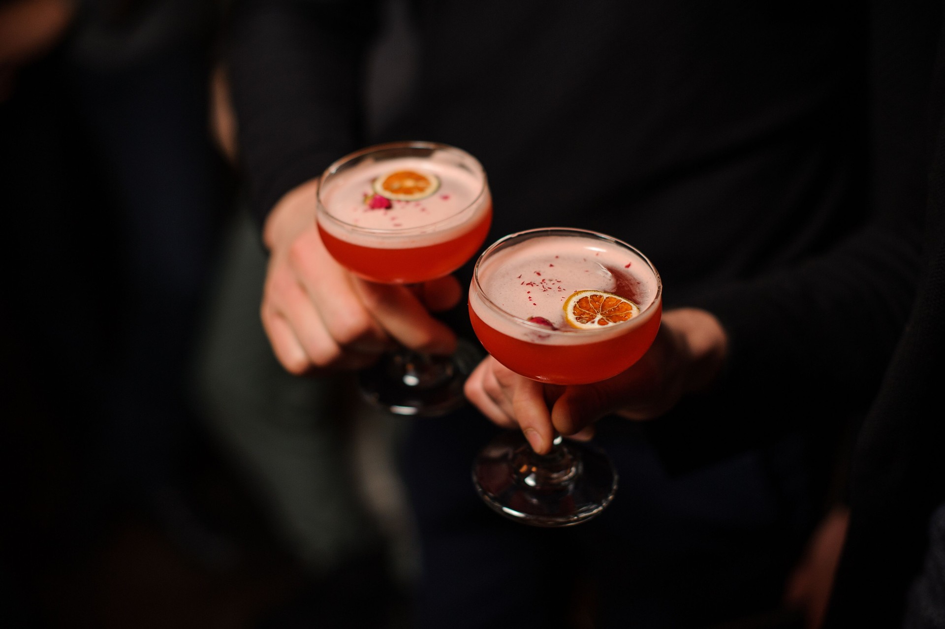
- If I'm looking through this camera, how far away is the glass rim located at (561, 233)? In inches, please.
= 19.4
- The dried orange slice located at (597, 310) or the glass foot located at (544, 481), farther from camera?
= glass foot
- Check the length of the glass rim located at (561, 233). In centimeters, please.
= 9.8
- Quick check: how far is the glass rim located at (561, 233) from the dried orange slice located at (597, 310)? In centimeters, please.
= 6.5
